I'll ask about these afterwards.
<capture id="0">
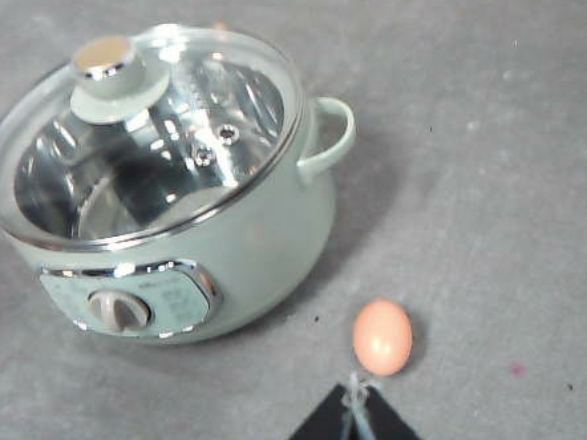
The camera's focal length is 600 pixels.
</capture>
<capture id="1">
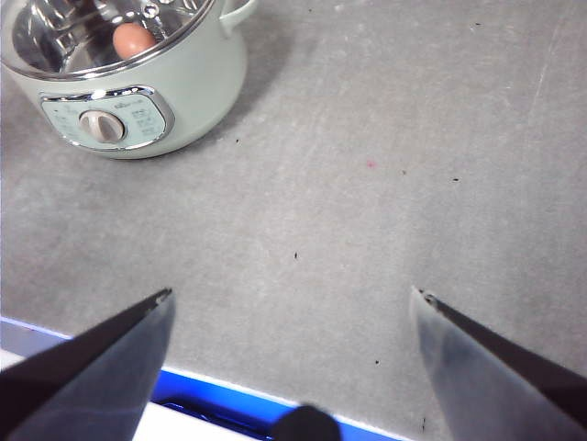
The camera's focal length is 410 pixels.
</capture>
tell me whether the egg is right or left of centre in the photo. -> Left
